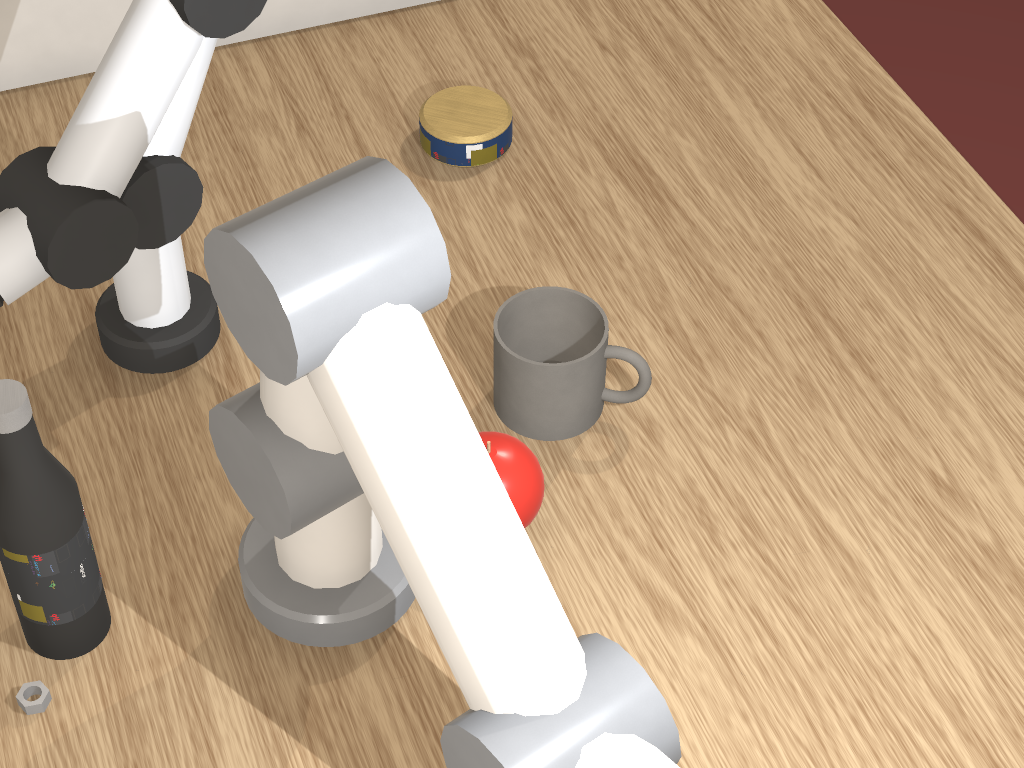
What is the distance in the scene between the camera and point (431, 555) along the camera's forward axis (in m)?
0.995

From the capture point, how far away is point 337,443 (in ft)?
3.589

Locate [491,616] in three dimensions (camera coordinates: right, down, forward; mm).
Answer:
(-12, 133, 997)

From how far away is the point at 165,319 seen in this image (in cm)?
138.2

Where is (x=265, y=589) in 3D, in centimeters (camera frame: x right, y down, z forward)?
(-17.0, 14.2, 120.5)

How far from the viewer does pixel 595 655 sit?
103.5 centimetres

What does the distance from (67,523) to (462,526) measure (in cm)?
28.8

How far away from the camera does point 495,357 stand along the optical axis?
1.331 m

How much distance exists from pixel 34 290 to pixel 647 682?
700mm

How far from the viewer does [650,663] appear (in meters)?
1.207

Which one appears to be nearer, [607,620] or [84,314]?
[607,620]

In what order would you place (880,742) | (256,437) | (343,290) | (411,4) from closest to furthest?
(343,290), (256,437), (880,742), (411,4)

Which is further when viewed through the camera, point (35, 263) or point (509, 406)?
point (509, 406)

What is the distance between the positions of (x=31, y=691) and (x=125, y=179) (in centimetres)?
36.5

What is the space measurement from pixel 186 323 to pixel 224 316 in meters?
0.372

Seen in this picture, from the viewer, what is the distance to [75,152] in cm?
123.3

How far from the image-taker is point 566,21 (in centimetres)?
174.9
